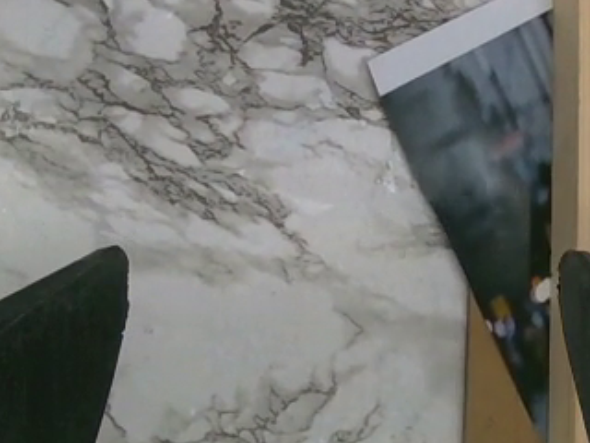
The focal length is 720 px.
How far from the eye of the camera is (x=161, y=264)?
11.77 inches

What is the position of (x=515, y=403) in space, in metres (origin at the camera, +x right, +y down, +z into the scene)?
(0.109, 0.090, 0.353)

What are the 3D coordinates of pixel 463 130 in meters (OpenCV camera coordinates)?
(0.081, -0.044, 0.340)

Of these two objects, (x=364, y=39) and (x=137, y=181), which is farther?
(x=364, y=39)

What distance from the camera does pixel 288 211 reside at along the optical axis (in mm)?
316

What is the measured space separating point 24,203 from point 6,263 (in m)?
0.023

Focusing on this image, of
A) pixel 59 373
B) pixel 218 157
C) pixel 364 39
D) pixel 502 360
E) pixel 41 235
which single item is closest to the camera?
pixel 59 373

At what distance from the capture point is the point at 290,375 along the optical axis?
0.318 metres

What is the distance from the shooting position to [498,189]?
347mm

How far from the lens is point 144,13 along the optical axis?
294 mm

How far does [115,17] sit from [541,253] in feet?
0.746

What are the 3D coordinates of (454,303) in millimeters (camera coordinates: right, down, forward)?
(77, 39, 345)

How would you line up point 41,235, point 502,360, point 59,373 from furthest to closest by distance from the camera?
point 502,360 > point 41,235 > point 59,373

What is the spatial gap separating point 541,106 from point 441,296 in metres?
0.110

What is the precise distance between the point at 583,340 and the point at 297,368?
20.1 centimetres

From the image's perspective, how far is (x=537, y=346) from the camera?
35.6 cm

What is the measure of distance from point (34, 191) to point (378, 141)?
0.146 m

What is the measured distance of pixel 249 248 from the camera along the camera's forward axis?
1.020 feet

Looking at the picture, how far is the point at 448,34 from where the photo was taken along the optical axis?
1.105 feet

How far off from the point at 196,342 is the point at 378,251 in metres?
0.090

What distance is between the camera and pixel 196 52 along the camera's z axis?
0.301 meters

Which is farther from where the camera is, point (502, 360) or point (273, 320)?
point (502, 360)

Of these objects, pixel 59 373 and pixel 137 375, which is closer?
pixel 59 373
